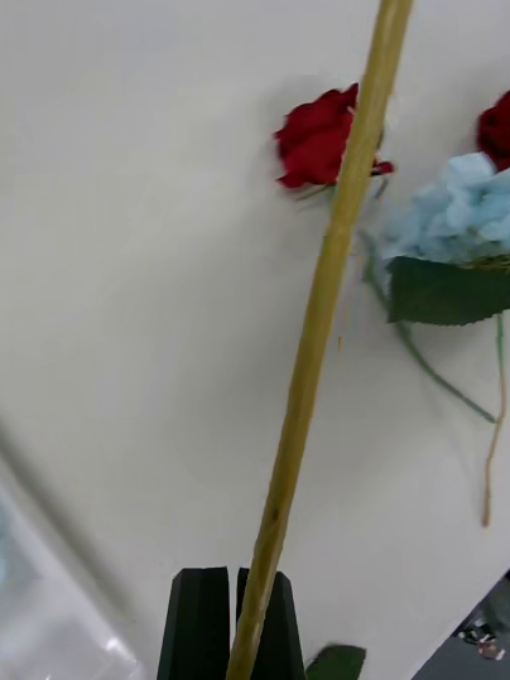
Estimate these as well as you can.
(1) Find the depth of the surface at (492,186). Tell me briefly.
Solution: Depth: 369 mm.
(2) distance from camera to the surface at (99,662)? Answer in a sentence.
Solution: It's 328 mm away.
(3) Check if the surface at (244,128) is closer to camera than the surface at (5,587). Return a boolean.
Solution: false
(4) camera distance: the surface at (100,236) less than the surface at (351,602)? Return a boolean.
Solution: true
